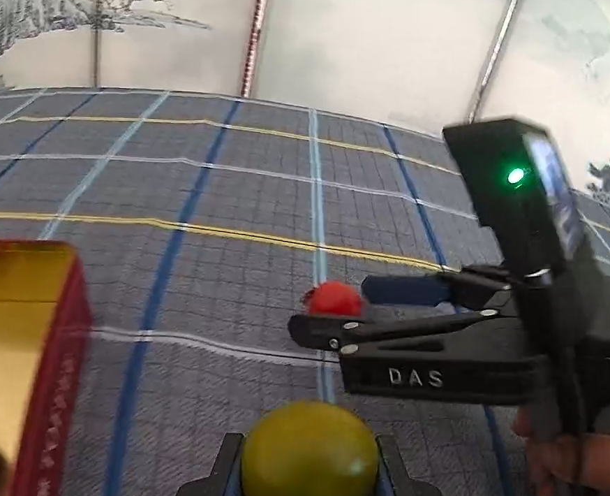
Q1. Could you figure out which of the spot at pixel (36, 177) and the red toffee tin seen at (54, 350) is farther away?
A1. The spot at pixel (36, 177).

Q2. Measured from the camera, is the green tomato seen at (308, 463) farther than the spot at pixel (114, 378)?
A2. Nope.

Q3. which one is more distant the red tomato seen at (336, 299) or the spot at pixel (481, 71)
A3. The spot at pixel (481, 71).

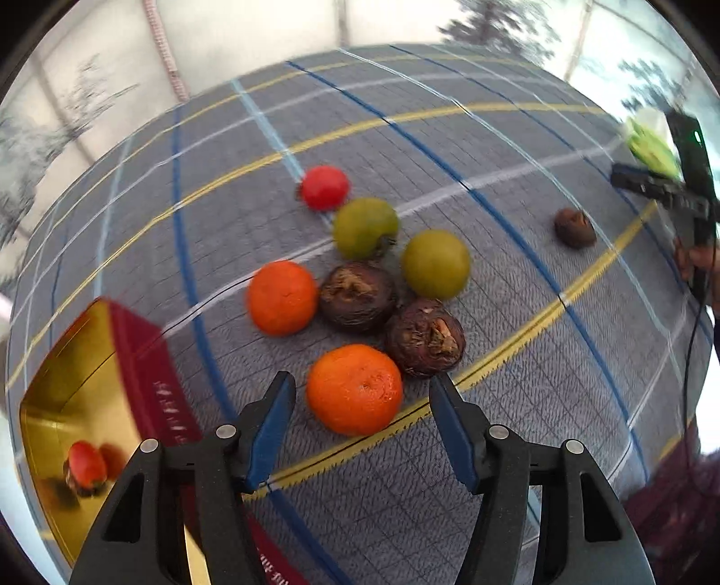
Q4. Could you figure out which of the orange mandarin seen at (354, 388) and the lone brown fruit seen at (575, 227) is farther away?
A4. The lone brown fruit.

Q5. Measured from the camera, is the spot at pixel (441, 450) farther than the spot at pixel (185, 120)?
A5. Nope.

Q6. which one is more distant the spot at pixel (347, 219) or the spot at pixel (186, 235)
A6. The spot at pixel (186, 235).

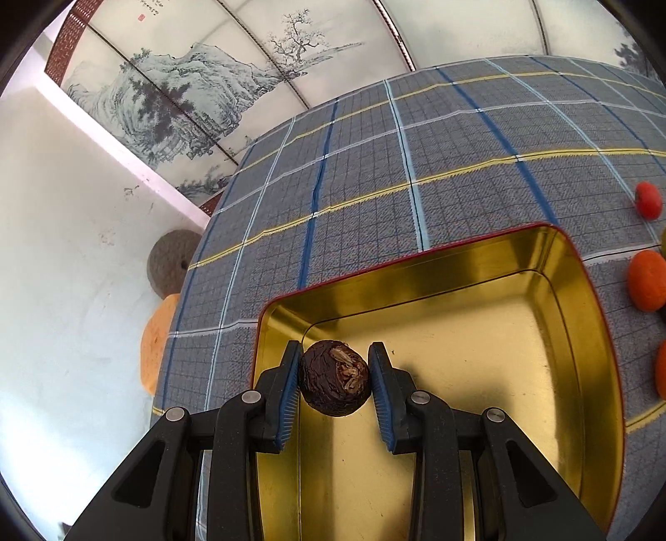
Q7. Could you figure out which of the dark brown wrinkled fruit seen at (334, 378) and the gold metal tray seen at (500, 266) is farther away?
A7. The gold metal tray.

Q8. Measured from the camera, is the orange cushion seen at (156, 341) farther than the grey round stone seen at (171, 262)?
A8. Nope.

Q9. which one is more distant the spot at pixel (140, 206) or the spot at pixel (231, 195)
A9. The spot at pixel (140, 206).

